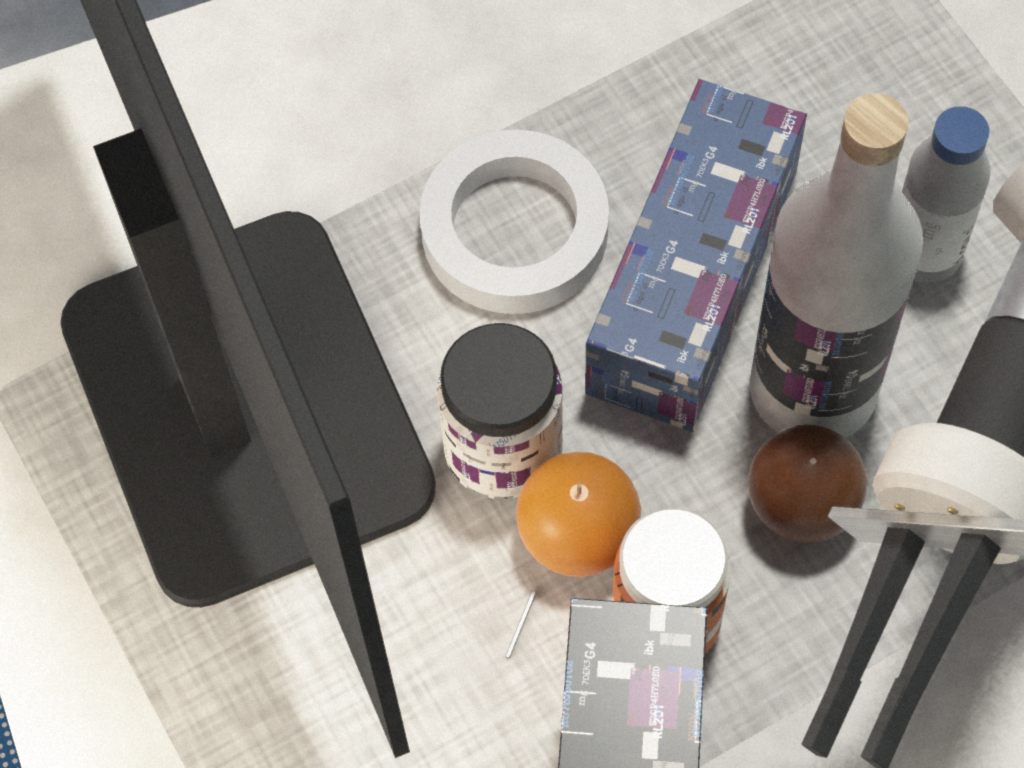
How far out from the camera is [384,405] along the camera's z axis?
1336 mm

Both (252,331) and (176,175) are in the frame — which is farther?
(176,175)

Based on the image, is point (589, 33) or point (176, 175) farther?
point (589, 33)

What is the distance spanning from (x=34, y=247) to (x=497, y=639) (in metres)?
0.381

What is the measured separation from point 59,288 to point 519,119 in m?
0.303

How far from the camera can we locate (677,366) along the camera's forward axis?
1275 millimetres

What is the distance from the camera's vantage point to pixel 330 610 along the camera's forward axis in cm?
129.5

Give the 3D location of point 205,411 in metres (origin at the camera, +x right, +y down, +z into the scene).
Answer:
(-0.171, 0.015, 1.271)

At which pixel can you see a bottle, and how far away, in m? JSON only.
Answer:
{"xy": [838, 280], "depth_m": 1.153}

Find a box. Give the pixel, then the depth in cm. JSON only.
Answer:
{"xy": [694, 255], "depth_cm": 130.3}

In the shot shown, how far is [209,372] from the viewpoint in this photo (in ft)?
4.042

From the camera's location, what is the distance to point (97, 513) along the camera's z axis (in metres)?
1.323

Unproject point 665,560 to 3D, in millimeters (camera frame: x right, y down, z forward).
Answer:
(81, 93, 1196)

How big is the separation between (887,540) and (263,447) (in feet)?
1.390

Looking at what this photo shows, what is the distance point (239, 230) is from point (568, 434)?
0.785 ft

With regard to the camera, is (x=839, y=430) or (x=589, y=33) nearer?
(x=839, y=430)

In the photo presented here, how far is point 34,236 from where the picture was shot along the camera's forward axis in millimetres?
1400

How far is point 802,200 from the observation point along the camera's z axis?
1.157m

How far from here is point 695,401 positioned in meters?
1.295
